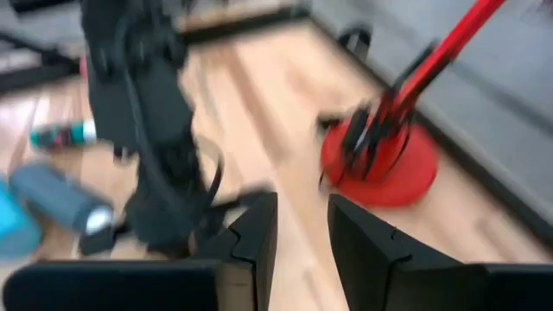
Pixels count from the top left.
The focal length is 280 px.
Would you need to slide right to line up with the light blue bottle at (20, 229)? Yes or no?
No.
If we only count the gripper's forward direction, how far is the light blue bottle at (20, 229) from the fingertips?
16.6cm in the pointing direction.
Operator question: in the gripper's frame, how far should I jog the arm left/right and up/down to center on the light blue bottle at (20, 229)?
It's 29.6cm to the left and 12.9cm down in the gripper's frame.
